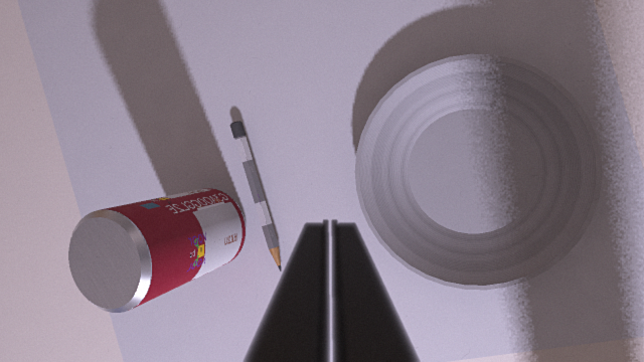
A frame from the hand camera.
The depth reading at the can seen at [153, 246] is 11.9 inches.
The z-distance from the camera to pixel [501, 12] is 12.7 inches.
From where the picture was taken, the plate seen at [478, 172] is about 13.2 inches away.
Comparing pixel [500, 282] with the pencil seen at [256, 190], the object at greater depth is the pencil seen at [256, 190].
